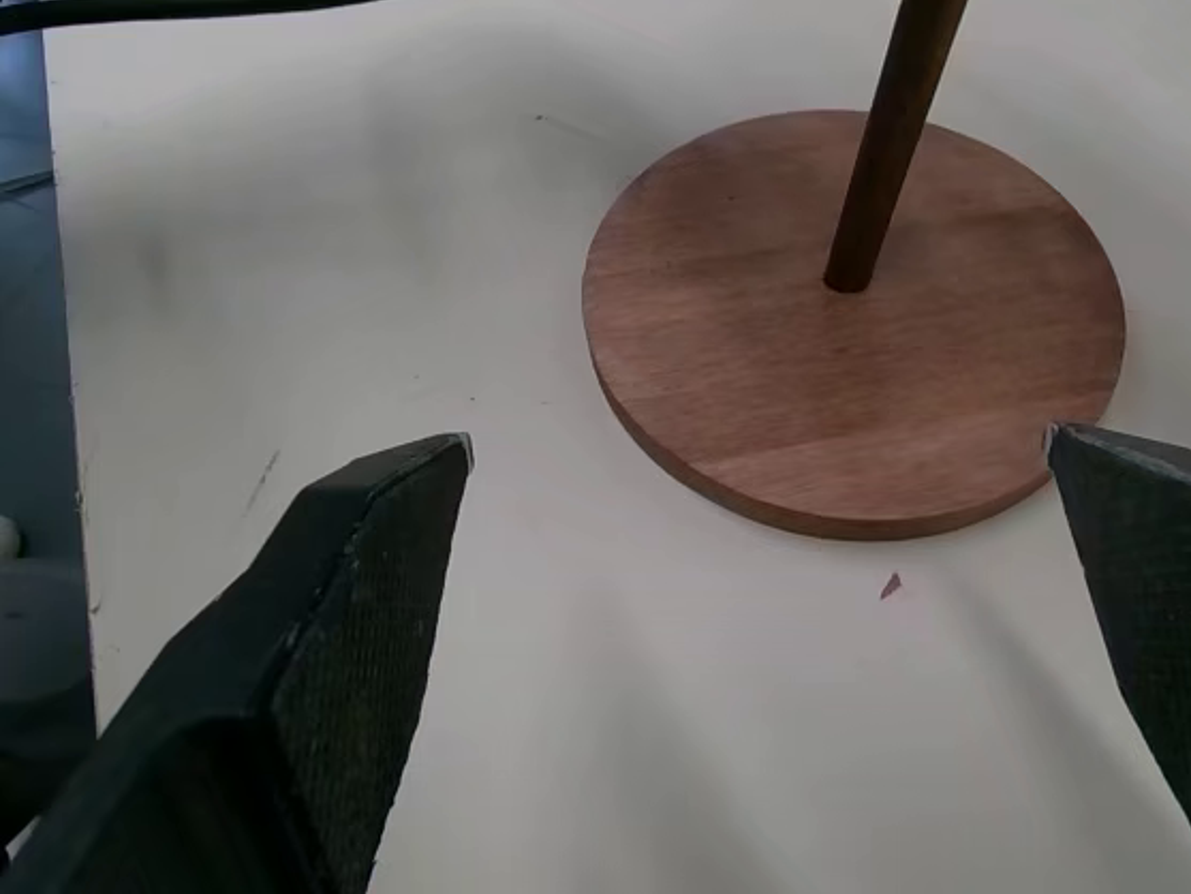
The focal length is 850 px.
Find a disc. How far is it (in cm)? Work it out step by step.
Location: (854, 326)
Edge pixels: (586, 326), (1123, 326)
Apparent size = 1123 − 586 = 537 px
Physical size ≈ 13.8 cm
Depth = focal length × physical size / apparent size = 850 × 13.8 / 537 = 21.8 cm
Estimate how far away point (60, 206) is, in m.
0.27
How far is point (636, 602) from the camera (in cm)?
18.5
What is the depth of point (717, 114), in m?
0.28
